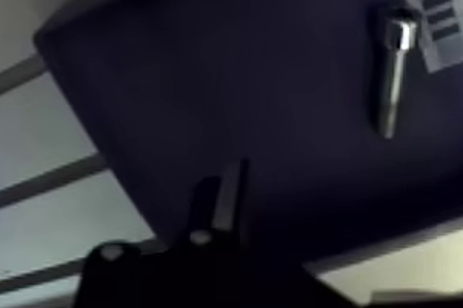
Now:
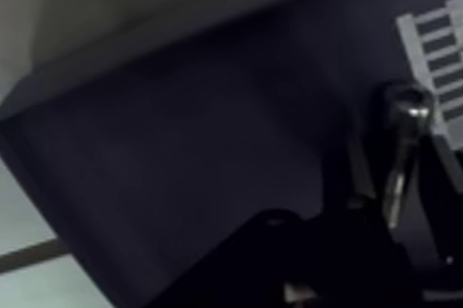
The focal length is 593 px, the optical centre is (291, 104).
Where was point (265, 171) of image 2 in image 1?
[276, 85]
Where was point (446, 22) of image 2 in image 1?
out of view
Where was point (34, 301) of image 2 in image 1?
[63, 222]
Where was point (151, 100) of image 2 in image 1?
[178, 20]
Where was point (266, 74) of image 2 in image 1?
out of view
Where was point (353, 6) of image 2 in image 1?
out of view
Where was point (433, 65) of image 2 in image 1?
out of view
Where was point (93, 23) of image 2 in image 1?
out of view
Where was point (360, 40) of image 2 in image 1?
out of view
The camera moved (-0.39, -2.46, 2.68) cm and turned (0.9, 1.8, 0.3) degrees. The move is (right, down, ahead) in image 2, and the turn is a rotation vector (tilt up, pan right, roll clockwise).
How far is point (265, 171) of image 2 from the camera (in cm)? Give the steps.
In image 1: (276, 85)
Lens distortion: small
Corrected for the turn = (276, 85) rotated by (-0.9, -1.8, -0.3) degrees = (257, 94)
Shift in y = 94 − 171 = -77 px
Pixels from centre = 94 − 104 = -10 px
Depth = (focal length × move down − pixels from centre × move ahead) / shift = (593 × (-2.46) − (-10) × 2.68) / (-77) = (-1458.78 − (-26.8)) / (-77) = -1431.98 / (-77) = 18.6 cm
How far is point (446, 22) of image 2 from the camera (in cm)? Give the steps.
In image 1: out of view, so can't triangulate
Depth by eye ≈ 16.5 cm
